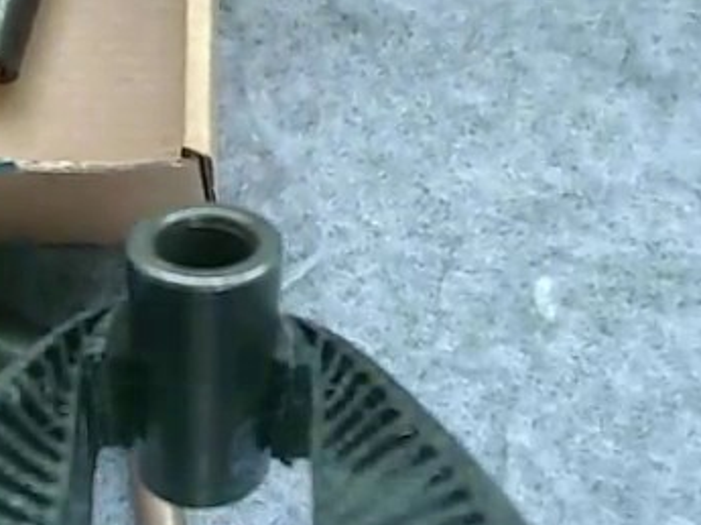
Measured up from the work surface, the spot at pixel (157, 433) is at 3 inches.
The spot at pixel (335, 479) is 4 inches above the work surface.
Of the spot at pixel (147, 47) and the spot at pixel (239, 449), the spot at pixel (239, 449) is higher.
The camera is 8 inches above the work surface.
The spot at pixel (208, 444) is 3 inches above the work surface.
